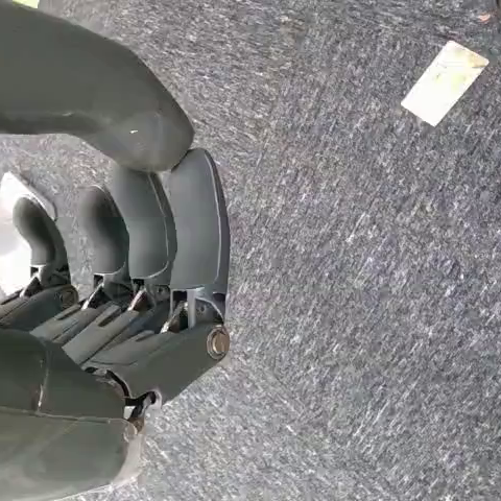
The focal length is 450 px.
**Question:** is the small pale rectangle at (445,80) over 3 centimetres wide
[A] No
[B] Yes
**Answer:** B

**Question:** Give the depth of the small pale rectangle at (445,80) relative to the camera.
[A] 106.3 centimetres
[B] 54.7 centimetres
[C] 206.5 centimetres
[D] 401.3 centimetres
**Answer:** B

